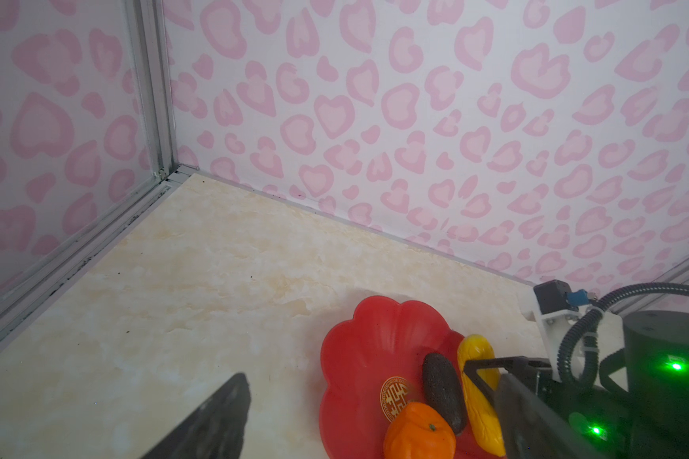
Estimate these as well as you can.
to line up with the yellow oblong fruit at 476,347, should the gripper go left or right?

right

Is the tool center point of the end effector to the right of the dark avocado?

no

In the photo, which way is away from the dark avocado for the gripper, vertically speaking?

up

